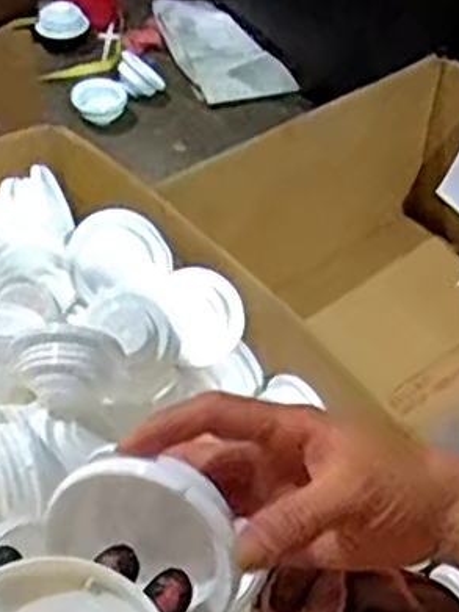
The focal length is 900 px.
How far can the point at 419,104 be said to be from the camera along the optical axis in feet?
3.748

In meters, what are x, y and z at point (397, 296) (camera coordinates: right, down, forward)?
(0.234, -0.013, 1.256)

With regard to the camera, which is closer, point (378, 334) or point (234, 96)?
point (378, 334)

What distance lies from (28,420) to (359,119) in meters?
0.665

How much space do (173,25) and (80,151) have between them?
0.757 m

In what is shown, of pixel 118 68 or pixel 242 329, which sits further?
pixel 118 68

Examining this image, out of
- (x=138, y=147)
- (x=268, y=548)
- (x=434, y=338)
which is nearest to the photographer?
(x=268, y=548)

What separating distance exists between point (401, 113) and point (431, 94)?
4.4 cm

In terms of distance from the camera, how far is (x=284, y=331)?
73.2 cm

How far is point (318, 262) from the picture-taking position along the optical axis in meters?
1.290

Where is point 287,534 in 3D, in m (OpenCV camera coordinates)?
(0.022, 0.089, 0.345)

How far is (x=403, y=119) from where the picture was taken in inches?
45.64

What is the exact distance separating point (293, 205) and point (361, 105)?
6.50 inches

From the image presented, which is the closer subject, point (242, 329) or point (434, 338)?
point (242, 329)

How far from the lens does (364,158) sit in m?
1.202

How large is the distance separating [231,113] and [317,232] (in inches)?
11.55

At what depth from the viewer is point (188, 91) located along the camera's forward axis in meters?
1.486

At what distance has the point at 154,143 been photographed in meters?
1.419

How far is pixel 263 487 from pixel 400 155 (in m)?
0.865

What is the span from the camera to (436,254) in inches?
49.07

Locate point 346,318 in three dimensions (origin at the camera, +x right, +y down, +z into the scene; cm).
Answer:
(16.8, 1.8, 128.9)

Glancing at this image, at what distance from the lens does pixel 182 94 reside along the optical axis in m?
1.482

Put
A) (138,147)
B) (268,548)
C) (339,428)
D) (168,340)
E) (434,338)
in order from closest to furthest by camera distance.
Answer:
(268,548)
(339,428)
(168,340)
(434,338)
(138,147)
